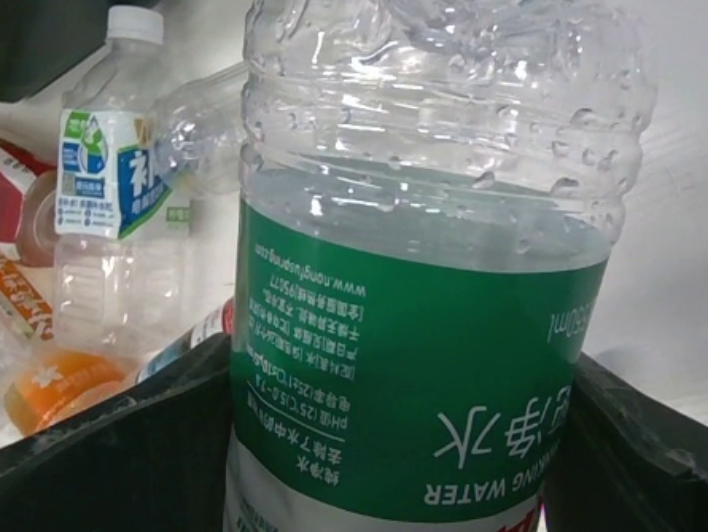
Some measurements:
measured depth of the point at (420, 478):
9.8 centimeters
